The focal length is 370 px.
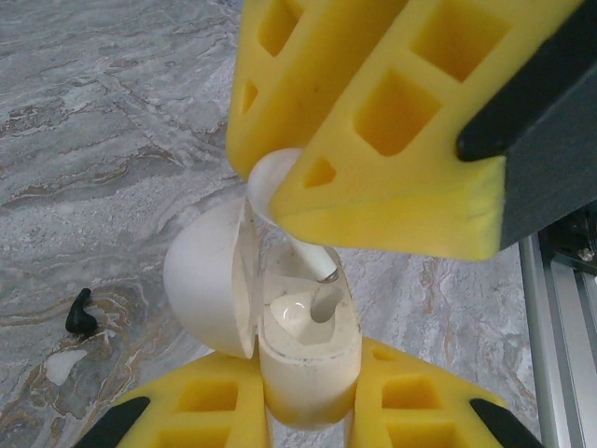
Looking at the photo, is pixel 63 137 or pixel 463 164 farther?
pixel 63 137

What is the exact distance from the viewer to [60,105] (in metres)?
0.366

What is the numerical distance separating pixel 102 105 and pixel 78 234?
176 mm

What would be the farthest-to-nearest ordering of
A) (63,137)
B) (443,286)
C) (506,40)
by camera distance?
(63,137)
(443,286)
(506,40)

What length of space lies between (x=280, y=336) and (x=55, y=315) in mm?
226

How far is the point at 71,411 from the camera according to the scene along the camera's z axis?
197 millimetres

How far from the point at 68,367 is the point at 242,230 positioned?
203 millimetres

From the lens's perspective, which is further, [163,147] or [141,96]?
[141,96]

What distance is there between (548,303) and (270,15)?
33.9 cm

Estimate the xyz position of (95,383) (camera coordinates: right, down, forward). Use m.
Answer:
(-0.119, 0.091, 0.208)

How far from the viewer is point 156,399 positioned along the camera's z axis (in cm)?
6.2

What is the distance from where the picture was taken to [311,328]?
71 millimetres

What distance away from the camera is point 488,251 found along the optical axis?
0.062 metres

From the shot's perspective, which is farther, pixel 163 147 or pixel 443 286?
pixel 163 147

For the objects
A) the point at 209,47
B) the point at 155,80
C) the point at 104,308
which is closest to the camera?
the point at 104,308

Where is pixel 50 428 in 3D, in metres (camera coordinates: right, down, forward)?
(-0.133, 0.107, 0.191)

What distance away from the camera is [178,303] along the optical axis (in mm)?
65

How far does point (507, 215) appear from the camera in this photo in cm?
5.3

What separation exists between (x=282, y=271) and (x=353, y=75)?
0.044 m

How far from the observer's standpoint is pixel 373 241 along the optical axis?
0.204 ft

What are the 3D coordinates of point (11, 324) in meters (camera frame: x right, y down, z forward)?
(-0.178, 0.061, 0.221)

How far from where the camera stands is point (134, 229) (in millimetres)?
283

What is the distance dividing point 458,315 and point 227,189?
0.219 m
